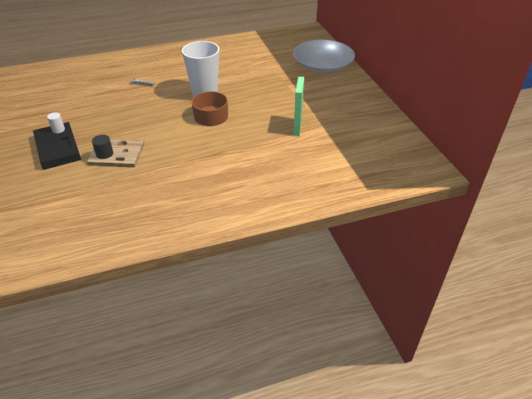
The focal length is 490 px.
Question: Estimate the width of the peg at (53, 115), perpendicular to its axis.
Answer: Approx. 2.3 centimetres

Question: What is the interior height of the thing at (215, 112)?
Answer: Approx. 3.3 centimetres

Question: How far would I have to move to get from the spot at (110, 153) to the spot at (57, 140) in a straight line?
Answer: Approx. 11.4 centimetres

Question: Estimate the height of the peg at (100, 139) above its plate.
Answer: Approx. 3.2 centimetres

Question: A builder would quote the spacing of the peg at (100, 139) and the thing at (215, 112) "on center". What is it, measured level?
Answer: Approx. 22.8 centimetres

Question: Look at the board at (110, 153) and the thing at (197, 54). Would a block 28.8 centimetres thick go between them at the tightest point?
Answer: No

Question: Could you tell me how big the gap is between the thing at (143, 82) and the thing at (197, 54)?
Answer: Approx. 9.4 centimetres

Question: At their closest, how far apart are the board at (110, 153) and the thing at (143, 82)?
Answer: Approx. 20.4 centimetres

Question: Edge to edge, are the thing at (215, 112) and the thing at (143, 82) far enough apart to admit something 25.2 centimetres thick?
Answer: No

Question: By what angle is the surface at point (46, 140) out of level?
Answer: Approx. 0°

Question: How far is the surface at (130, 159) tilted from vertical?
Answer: Approx. 89°

